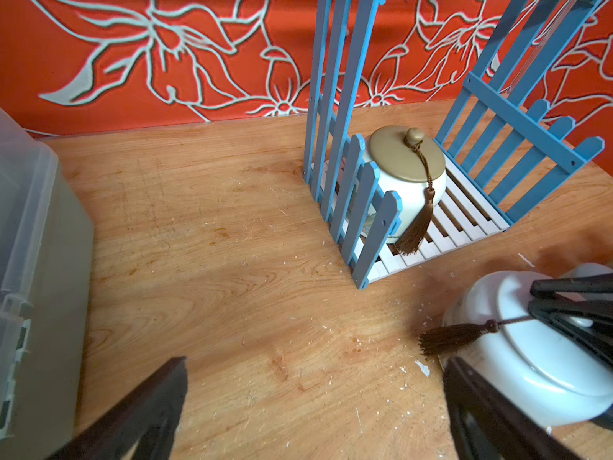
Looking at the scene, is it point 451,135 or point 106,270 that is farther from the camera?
point 451,135

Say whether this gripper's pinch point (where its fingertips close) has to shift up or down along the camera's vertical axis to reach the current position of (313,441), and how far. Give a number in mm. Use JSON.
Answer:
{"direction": "down", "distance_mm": 144}

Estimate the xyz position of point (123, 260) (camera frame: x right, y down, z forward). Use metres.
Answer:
(-0.229, 0.035, 0.330)

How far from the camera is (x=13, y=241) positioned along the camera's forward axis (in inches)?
8.26

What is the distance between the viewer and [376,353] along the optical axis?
11.92 inches

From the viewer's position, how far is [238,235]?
1.205 feet

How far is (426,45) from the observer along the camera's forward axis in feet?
1.813

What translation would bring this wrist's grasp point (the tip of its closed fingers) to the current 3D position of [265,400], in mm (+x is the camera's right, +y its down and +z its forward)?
(-44, 114, 171)

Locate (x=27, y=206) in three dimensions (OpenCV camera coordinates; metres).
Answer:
(-0.235, -0.019, 0.222)

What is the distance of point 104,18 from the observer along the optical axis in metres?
0.356

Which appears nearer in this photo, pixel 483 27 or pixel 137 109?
pixel 137 109

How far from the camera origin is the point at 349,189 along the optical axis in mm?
289

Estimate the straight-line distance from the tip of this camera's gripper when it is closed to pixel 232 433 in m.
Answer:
0.217

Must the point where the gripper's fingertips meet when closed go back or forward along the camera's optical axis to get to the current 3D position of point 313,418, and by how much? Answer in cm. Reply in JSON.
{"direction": "forward", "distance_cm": 16.8}

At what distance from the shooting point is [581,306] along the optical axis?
0.195 m

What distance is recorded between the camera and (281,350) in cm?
29.4

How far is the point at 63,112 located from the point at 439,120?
729mm

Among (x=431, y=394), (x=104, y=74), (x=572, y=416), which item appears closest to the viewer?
(x=572, y=416)

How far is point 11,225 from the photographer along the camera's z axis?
0.213 metres

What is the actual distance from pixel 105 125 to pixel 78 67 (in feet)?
0.292

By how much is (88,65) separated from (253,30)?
25.6cm

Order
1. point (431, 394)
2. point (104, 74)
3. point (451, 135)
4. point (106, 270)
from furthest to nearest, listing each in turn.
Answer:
point (451, 135)
point (104, 74)
point (106, 270)
point (431, 394)

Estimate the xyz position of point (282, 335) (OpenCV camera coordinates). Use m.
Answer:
(-0.027, 0.115, 0.303)

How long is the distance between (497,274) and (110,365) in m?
0.407

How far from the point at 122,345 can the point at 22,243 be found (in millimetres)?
131

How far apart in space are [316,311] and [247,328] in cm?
8.3

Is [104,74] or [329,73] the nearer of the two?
[329,73]
